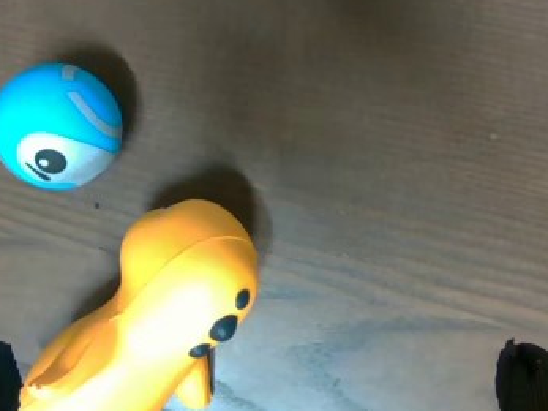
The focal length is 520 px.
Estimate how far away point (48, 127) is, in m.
0.22
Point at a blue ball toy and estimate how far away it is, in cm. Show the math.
Location: (56, 114)
Edge pixels: (10, 81), (101, 171)
Span in the image = √((101 − 10)² + (171 − 81)²) = 128 px
Physical span ≈ 5.5 cm
Depth = focal length × physical span ÷ span in the image = 520 × 5.5 ÷ 128 = 22.3 cm
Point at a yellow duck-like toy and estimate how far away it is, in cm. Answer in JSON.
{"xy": [127, 359], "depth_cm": 20.9}
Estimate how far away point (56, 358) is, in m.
0.21
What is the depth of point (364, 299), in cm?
27.3
